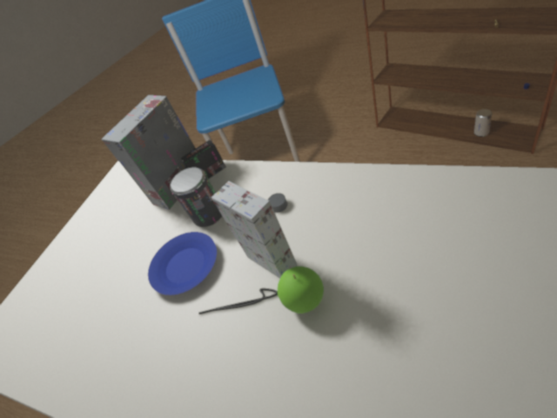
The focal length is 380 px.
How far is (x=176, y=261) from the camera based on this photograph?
75.0cm

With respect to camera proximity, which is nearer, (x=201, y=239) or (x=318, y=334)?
(x=318, y=334)

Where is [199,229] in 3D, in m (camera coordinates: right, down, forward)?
(-0.167, 0.043, 0.797)

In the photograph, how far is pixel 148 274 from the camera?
0.728 meters

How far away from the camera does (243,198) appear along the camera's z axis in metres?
0.567

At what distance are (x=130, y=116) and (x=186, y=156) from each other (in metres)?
0.144

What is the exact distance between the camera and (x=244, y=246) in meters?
0.661

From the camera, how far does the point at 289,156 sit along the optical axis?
2.191 meters

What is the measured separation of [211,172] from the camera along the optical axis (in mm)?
897

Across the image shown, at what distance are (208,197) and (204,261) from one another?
12.7 cm

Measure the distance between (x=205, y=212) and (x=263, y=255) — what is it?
0.195 metres

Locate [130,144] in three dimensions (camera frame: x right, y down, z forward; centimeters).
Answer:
(-29.2, -12.8, 74.5)

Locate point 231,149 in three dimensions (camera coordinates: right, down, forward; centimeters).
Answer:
(-29.1, -37.2, 235.0)

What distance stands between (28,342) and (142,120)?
1.584 ft

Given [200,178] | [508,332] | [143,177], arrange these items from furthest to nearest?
[143,177]
[200,178]
[508,332]

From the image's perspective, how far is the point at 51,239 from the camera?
2298 mm

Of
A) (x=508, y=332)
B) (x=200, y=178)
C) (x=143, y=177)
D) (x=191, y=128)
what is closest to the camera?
(x=508, y=332)

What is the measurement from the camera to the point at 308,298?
0.561m

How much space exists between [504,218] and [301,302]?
36.2cm

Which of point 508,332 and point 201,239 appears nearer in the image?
point 508,332

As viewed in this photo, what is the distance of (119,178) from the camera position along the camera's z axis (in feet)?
3.319

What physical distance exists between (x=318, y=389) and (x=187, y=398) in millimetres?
200
